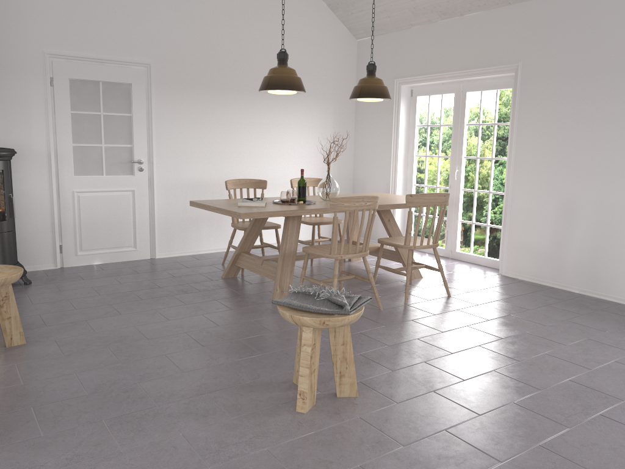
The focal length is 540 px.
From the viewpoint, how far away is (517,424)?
8.24ft

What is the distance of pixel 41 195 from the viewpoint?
5.22 metres

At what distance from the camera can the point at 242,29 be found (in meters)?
6.16

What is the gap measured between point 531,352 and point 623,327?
1021mm

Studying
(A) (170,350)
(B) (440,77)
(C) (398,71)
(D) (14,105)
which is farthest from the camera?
(C) (398,71)

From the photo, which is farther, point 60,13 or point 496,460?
point 60,13

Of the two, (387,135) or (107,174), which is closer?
(107,174)

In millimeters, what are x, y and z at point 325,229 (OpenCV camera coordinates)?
(176, -69, 7248)

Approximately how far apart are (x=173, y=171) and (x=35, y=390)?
3.52 meters

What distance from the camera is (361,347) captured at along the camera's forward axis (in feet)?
11.3

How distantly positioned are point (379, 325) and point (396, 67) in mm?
3812

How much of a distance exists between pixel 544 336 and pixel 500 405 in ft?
3.99

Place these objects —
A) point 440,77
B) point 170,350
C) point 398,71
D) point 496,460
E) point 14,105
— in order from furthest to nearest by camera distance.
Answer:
point 398,71
point 440,77
point 14,105
point 170,350
point 496,460

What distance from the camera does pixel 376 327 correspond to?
3.84 m

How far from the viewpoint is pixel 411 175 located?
265 inches

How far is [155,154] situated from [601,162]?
14.2 feet

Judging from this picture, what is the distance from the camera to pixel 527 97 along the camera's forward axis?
203 inches

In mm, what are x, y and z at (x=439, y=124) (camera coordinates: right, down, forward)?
(1484, -1278, 6312)

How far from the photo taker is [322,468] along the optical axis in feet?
7.02

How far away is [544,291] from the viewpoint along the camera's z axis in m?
4.90

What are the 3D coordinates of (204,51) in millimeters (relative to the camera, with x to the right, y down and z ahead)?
(-1189, -2007, 5942)

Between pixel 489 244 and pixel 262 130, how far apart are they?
9.60 ft

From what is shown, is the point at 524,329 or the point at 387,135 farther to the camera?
the point at 387,135
